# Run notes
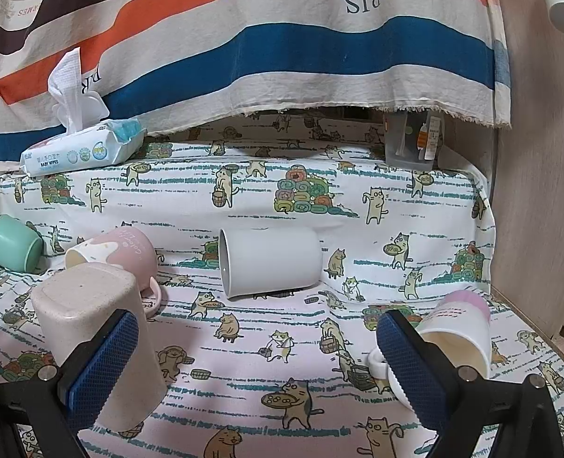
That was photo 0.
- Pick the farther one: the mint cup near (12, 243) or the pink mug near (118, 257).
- The mint cup.
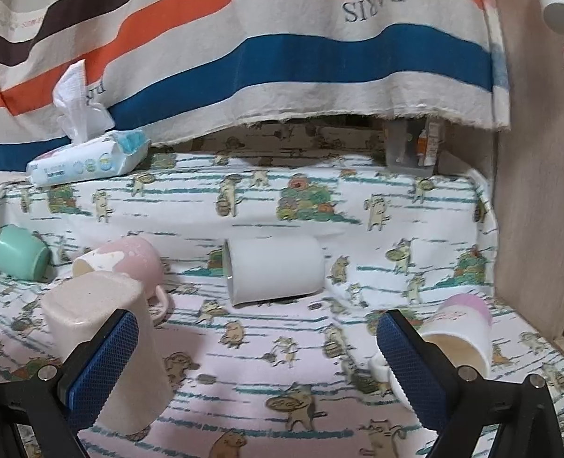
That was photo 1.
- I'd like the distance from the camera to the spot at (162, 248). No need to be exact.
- Approximately 39 centimetres.
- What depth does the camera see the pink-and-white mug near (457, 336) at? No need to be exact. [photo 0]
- Approximately 16 centimetres.
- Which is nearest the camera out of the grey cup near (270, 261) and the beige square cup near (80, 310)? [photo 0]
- The beige square cup.
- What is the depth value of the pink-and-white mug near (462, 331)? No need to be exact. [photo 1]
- Approximately 16 centimetres.
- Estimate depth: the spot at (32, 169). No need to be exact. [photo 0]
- Approximately 33 centimetres.
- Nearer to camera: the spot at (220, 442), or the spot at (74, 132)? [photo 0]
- The spot at (220, 442).
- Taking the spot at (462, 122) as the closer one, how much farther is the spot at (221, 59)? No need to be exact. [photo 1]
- Approximately 6 centimetres.
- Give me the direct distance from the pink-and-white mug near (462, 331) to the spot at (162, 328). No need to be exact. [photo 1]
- Approximately 29 centimetres.
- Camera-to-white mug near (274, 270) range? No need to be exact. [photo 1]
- Approximately 32 centimetres.
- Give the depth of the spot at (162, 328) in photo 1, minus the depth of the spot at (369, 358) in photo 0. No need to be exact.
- 6 centimetres.
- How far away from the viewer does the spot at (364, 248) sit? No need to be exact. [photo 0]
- Approximately 40 centimetres.
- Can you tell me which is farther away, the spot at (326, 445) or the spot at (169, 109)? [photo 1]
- The spot at (169, 109).
